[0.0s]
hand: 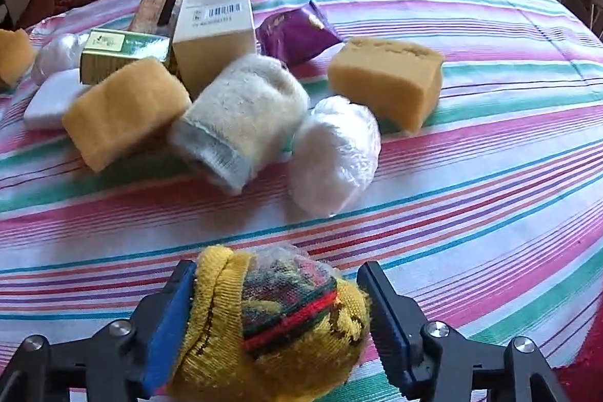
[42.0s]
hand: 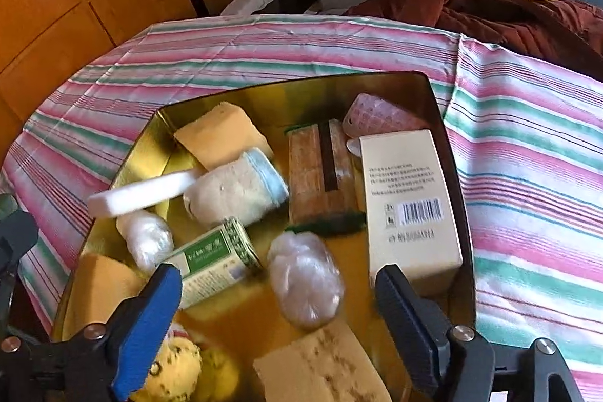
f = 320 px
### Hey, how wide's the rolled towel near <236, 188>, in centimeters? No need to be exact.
5 cm

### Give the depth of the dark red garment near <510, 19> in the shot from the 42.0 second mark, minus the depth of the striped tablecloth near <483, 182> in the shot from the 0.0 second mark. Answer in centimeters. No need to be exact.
19 cm

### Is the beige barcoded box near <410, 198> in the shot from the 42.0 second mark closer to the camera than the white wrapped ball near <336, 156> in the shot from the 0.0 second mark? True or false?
false

